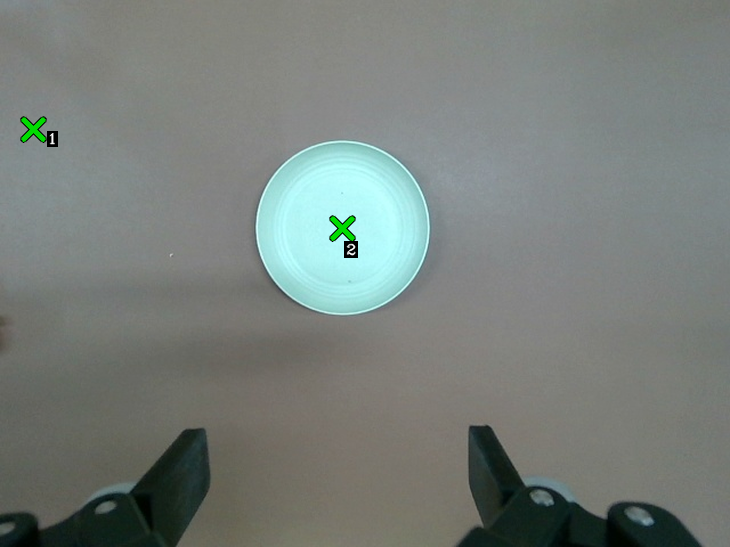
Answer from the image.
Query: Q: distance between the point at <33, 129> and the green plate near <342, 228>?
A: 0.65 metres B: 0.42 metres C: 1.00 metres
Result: B
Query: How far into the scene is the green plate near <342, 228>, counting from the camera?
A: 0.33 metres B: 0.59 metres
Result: B
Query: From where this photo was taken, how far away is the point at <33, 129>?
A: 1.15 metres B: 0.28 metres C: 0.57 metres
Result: C
